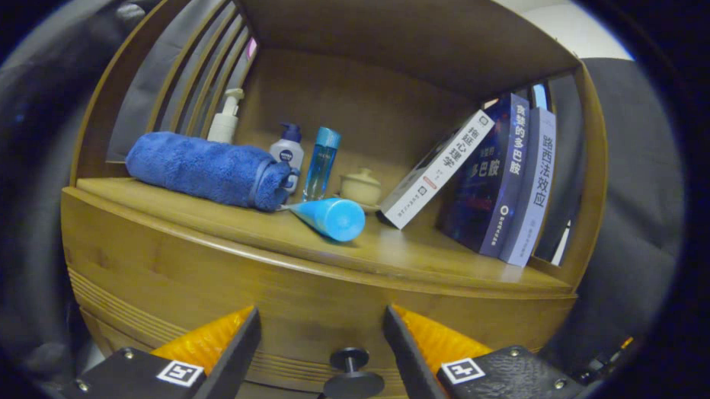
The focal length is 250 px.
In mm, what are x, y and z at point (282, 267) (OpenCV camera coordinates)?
(-40, 44, 130)

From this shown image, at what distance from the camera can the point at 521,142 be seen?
0.938 ft

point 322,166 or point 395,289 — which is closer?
point 395,289

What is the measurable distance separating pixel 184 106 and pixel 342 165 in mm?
316

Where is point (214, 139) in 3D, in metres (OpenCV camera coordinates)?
(-0.233, -0.122, 0.363)

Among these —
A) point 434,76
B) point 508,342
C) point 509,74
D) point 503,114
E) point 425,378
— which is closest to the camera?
point 425,378

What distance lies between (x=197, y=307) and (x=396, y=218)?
27.5cm

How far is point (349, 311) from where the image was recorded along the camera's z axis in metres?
0.138

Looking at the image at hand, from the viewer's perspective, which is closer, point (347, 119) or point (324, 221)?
point (324, 221)

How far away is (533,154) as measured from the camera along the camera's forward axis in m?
0.270

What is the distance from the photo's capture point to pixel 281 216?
216 mm

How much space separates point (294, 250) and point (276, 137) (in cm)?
39.3

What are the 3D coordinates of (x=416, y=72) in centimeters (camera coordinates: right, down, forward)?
(14.2, -32.1, 47.3)

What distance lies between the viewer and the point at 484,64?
34.9cm

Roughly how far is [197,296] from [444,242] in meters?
0.298

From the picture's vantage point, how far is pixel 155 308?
0.386 ft

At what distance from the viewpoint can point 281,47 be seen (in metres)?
0.450

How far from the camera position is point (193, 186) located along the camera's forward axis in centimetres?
18.8

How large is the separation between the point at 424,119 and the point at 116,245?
22.08 inches

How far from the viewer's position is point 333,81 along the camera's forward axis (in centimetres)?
47.6

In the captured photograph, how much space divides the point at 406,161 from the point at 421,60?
0.822ft

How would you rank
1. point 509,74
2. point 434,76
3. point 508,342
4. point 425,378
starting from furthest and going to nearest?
point 434,76 → point 509,74 → point 508,342 → point 425,378

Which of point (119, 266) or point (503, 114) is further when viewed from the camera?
point (503, 114)
